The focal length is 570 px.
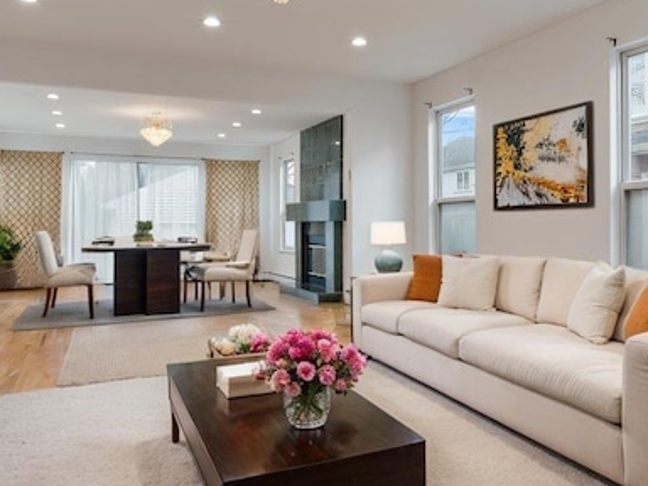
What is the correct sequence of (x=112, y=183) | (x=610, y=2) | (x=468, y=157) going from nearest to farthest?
(x=610, y=2) → (x=468, y=157) → (x=112, y=183)

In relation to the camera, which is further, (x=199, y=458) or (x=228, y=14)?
(x=228, y=14)

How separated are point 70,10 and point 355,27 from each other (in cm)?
222

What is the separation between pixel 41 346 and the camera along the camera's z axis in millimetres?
5265

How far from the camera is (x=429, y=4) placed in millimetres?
4167

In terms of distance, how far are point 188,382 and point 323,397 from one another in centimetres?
90

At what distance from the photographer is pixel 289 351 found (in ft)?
7.02

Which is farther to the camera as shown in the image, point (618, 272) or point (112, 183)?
point (112, 183)

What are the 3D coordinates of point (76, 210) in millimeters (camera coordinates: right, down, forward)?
(-4195, -584, 10064)

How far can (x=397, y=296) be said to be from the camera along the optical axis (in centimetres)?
462

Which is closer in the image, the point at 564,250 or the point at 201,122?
the point at 564,250

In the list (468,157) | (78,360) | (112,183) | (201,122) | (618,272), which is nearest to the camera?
(618,272)

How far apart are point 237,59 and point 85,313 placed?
3.46 m

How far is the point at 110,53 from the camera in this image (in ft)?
18.1

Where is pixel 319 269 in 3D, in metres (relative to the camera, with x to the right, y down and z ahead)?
(-0.05, 0.36, 8.33)

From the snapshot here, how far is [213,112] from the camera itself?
25.1 ft

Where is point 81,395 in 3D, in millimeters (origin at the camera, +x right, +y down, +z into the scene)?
(-1525, 957, 3819)

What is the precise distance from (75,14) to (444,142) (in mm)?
3874

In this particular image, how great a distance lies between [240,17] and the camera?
14.9 ft

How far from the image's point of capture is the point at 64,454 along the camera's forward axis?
9.50 ft

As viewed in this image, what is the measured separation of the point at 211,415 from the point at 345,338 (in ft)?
10.2

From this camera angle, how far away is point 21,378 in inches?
167

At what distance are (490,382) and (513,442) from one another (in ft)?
1.06
